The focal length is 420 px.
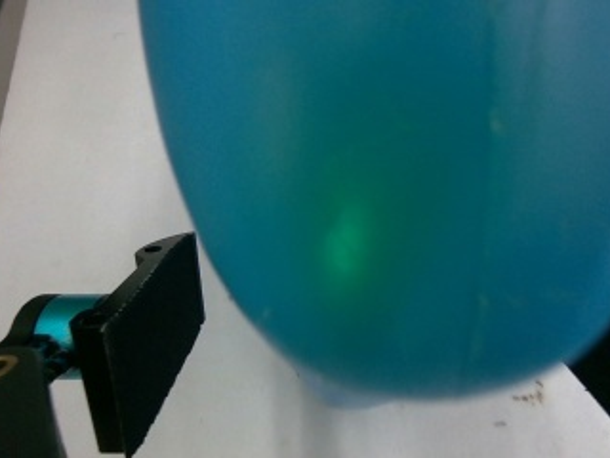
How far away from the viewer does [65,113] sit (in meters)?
0.232

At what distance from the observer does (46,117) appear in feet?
0.760

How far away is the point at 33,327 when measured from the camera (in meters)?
0.071

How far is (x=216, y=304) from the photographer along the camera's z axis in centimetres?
18.6

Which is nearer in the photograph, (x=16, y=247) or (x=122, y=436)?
(x=122, y=436)

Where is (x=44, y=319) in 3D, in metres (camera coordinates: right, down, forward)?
(-0.044, 0.016, 0.072)

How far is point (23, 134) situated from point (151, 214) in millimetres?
90

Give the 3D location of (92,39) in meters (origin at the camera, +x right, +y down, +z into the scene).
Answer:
(-0.129, -0.115, 0.255)

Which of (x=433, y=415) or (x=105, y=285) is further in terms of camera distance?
(x=105, y=285)

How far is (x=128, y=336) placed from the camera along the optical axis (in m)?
0.068

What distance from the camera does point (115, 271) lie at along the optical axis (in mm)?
195

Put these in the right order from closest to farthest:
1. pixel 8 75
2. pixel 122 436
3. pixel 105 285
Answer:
1. pixel 122 436
2. pixel 105 285
3. pixel 8 75

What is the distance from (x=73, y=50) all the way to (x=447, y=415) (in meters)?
0.281

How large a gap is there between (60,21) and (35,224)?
0.139 metres

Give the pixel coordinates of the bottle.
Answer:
[414,191]

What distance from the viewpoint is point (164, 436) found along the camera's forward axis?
16.7 centimetres

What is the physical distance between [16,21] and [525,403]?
1716mm

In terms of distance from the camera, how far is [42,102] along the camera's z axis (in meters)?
0.235
